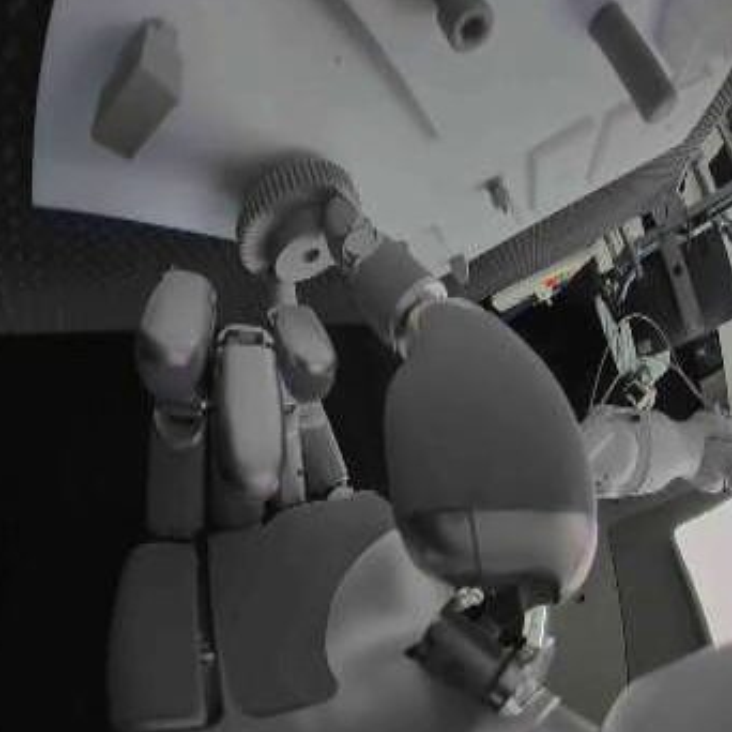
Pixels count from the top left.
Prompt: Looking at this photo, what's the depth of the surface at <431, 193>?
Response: 6.8 inches

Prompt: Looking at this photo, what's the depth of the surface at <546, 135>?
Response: 5.5 inches

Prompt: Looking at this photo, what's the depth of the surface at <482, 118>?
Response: 4.4 inches

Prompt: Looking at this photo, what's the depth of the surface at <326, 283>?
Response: 10.4 inches

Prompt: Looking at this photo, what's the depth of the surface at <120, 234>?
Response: 4.1 inches

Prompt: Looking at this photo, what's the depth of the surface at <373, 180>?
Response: 5.6 inches

